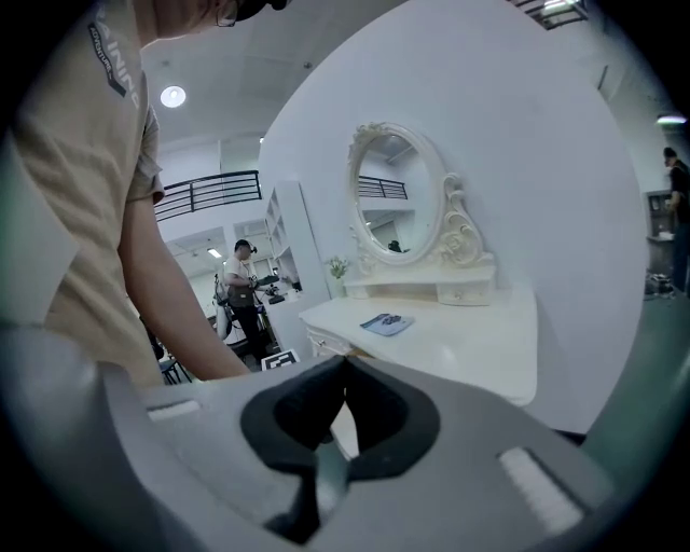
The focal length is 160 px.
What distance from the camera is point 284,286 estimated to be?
2134mm

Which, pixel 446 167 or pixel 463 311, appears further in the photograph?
pixel 446 167

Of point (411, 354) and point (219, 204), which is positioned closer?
point (411, 354)

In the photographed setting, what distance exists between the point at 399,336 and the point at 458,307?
226mm

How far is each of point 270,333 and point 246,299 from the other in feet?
2.841

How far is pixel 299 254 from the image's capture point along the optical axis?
5.004 feet

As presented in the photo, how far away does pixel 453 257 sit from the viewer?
545 mm

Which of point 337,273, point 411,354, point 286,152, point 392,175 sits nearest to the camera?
point 411,354

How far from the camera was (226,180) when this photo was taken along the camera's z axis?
3.176 m

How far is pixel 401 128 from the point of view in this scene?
1.718 ft

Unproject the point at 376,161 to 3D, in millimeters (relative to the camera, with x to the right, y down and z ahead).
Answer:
(160, -583, 731)

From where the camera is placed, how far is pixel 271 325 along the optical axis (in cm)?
147.9

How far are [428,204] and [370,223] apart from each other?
368 millimetres

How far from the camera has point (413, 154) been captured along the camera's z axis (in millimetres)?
562

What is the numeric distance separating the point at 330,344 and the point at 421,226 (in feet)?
2.121

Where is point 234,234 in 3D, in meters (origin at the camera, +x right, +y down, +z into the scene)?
(-2.397, -0.870, 3.079)

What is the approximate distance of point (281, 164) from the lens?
1854 mm

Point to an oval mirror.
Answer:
(394, 193)
